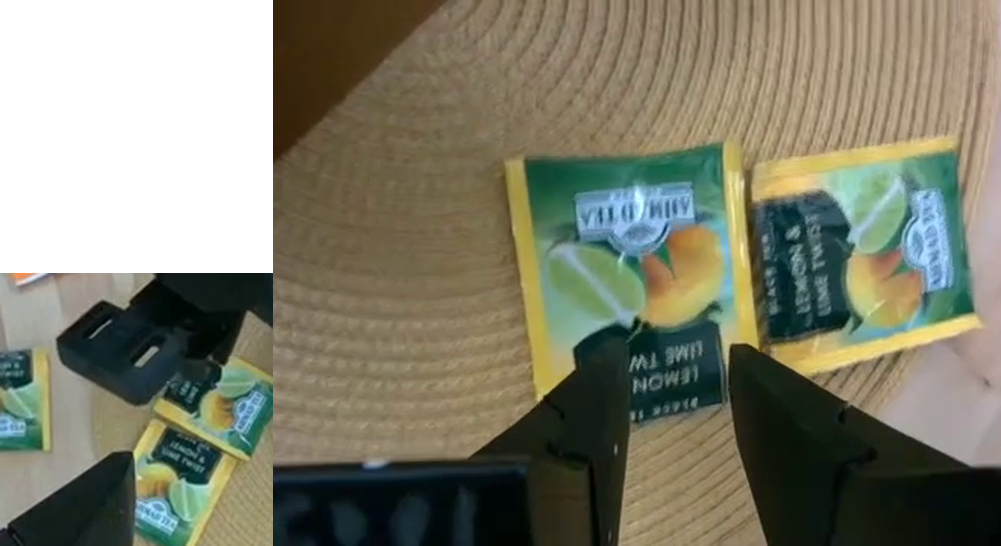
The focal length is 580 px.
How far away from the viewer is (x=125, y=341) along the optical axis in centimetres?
27.1

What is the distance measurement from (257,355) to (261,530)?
4.94 inches

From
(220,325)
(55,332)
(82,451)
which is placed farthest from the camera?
(55,332)

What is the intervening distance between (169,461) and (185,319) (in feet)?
0.437

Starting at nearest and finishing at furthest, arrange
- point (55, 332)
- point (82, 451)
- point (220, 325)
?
point (220, 325) → point (82, 451) → point (55, 332)

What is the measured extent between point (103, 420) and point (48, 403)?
0.041 meters

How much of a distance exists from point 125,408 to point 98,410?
0.061 feet

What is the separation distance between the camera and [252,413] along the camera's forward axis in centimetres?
40.1

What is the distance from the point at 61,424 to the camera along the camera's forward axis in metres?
0.414

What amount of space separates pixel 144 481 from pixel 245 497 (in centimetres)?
6.9

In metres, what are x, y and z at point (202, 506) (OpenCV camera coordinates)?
(0.045, 0.064, 0.383)

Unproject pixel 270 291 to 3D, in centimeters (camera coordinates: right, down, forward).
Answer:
(5.0, -4.4, 20.8)

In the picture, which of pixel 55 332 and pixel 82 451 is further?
pixel 55 332

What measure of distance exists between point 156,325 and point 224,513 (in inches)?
6.40

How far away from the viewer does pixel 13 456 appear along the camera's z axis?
40.9 centimetres

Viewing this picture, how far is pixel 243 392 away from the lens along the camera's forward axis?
406mm

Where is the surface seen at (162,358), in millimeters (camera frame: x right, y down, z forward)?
(12, -23, 267)

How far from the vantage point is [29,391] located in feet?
1.375

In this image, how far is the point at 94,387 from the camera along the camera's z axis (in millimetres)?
420

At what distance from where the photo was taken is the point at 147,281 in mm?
442

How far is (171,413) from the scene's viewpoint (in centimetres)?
40.5

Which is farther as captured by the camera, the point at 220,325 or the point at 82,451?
the point at 82,451
